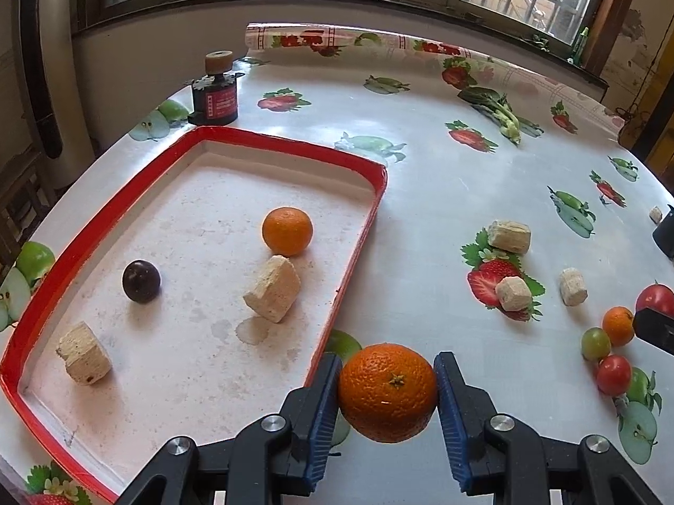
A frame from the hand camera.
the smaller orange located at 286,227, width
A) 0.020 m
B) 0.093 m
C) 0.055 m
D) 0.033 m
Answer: D)
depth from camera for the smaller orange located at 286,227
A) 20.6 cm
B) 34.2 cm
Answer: A)
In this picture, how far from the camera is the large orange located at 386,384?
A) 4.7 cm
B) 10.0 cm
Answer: B)
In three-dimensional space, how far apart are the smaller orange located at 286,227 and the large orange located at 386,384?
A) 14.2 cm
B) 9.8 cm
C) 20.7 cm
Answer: A)
